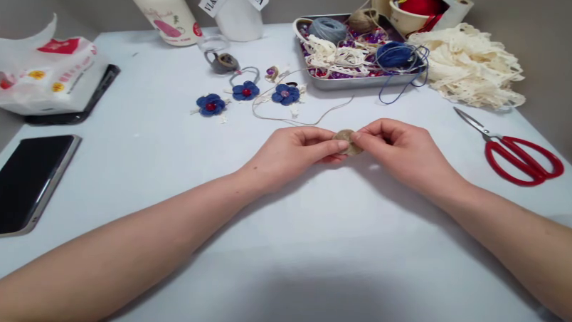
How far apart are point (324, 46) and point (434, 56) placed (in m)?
0.197

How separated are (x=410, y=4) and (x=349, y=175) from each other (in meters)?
0.470

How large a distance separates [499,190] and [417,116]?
16.6cm

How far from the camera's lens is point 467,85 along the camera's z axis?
11.97 inches

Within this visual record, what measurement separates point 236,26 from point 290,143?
402mm

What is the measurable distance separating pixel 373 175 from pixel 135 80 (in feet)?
1.528

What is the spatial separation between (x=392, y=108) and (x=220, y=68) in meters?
0.322

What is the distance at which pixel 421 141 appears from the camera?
0.211 meters

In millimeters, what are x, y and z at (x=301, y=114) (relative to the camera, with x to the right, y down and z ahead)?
(25, -97, 342)

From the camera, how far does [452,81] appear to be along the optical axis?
311 mm

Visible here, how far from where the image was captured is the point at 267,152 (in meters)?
0.237

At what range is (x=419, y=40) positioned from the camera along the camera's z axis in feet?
1.133

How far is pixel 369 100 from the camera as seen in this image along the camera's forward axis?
1.125 feet

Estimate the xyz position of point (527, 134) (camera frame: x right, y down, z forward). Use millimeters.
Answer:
(364, -50, 293)

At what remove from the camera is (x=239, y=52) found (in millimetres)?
424

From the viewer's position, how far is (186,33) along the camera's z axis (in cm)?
41.1

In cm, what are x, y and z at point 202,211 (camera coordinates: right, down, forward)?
(-7.5, 5.8, 22.9)

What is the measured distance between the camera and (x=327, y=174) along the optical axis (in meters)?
0.297
